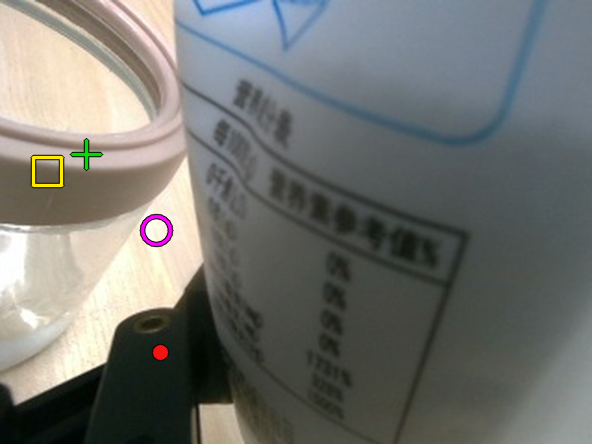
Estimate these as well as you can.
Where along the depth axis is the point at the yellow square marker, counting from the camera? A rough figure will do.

About 7 centimeters

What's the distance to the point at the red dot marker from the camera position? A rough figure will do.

About 7 centimeters

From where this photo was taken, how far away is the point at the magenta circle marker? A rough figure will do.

About 19 centimeters

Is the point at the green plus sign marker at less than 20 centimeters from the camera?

Yes

